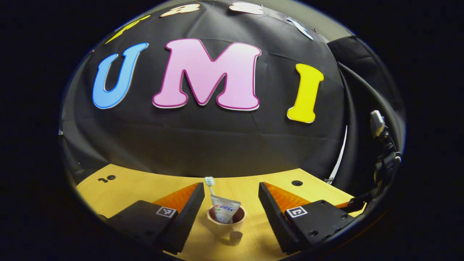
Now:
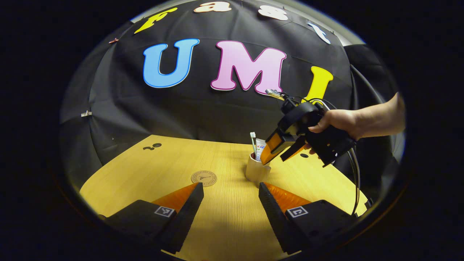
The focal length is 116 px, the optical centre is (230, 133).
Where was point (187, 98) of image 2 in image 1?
[131, 122]
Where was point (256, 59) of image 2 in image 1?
[218, 58]
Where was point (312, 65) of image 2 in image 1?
[296, 62]
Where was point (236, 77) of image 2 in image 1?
[187, 86]
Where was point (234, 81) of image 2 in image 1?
[185, 92]
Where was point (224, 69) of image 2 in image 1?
[170, 77]
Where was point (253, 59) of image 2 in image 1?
[213, 58]
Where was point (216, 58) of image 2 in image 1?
[163, 63]
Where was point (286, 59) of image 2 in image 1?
[261, 57]
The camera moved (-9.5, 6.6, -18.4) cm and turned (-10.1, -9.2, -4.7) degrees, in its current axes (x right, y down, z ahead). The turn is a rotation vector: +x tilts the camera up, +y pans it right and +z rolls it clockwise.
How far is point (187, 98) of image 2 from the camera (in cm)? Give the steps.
In image 1: (131, 122)
Lens distortion: too large to triangulate
Estimated depth ~ 54.5 cm
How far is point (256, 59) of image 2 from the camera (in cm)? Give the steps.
In image 1: (218, 58)
Lens distortion: too large to triangulate
Estimated depth ~ 44.4 cm
